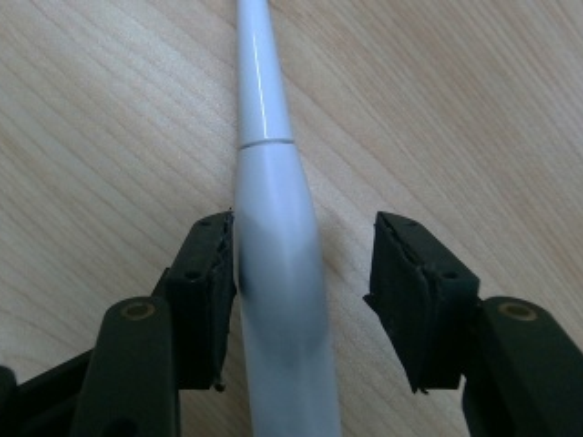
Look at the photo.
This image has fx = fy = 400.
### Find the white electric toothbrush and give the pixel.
(277, 264)

